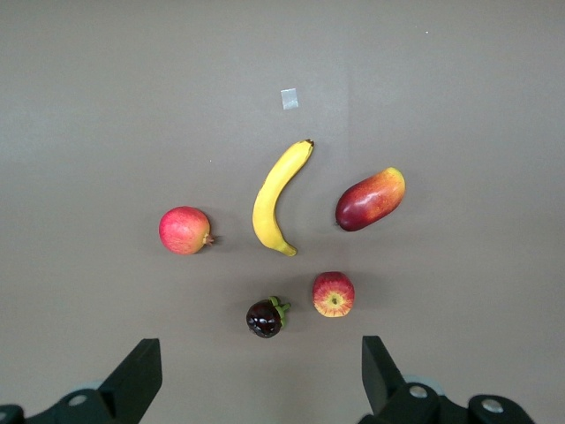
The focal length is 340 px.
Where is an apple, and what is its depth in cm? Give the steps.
Pixel: (332, 289)
Edges: (333, 271), (333, 316)
Apparent size = 316 - 271 = 45 px
True size: about 7.1 cm
Depth = focal length * true size / apparent size = 340 * 7.1 / 45 = 53.6 cm
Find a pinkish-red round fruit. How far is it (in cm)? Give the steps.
Pixel: (185, 225)
Edges: (160, 237), (208, 223)
Apparent size = sqrt((208 - 160)^2 + (237 - 223)^2) = 50 px
True size: about 7.6 cm
Depth = focal length * true size / apparent size = 340 * 7.6 / 50 = 51.7 cm
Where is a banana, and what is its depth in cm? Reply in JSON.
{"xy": [293, 159], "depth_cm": 52.0}
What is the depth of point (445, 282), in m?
0.570
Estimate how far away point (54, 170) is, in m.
0.586
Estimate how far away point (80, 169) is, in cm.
58.2
